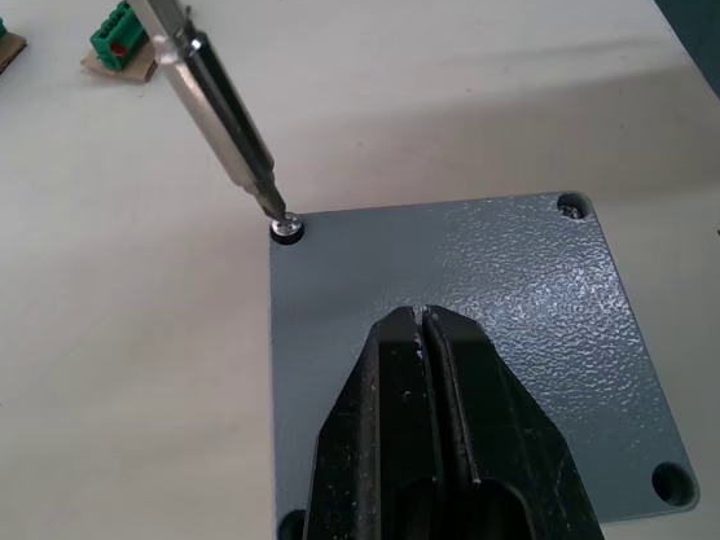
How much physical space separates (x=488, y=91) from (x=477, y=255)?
0.435 ft

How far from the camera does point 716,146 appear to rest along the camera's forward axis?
19.8cm

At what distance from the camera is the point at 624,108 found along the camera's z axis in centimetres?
20.9

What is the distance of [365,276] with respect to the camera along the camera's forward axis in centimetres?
10.5

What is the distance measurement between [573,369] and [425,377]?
1.43 inches

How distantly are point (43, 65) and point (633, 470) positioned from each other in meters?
0.273

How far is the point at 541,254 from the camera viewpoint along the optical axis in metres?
0.108

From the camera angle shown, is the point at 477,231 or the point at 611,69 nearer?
the point at 477,231

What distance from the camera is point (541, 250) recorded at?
10.9 centimetres

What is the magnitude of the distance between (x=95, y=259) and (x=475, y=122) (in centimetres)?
15.3

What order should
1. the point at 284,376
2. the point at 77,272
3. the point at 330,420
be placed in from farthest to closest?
the point at 77,272
the point at 284,376
the point at 330,420

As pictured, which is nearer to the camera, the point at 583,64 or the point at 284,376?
the point at 284,376

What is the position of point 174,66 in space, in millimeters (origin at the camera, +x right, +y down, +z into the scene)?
(-27, -29, 74)

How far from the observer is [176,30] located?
0.234 ft

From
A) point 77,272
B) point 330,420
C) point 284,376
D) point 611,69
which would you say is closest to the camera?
point 330,420

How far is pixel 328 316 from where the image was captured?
101 mm

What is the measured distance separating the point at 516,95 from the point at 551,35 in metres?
0.045

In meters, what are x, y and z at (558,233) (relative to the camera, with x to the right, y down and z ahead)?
(0.044, -0.008, 0.111)

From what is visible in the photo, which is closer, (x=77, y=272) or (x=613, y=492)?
(x=613, y=492)

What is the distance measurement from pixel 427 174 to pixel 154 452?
0.433 feet

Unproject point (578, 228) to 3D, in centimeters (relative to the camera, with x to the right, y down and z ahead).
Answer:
(4.8, -0.9, 11.1)

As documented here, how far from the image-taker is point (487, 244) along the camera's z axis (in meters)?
0.109

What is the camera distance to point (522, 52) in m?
0.227
